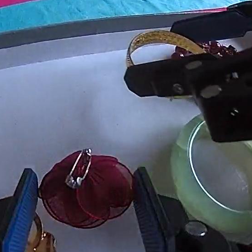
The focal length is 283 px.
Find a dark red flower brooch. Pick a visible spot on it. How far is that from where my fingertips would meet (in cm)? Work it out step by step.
Where the fingertips would meet: pixel (85, 180), depth ≈ 13.1 cm
Dark red flower brooch: pixel (86, 195), depth ≈ 11.0 cm
Ahead = object depth - fingertip depth = 11.0 - 13.1 = -2.1 cm
Right of the fingertips ≈ 0.1 cm
Down from the fingertips ≈ 0.1 cm
Straight-line distance = sqrt(ahead^2 + right^2 + down^2) = sqrt((-2.1)^2 + 0.1^2 + 0.1^2) = 2.1 cm
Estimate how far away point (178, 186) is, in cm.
13.7
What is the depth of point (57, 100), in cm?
18.7
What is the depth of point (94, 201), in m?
0.110
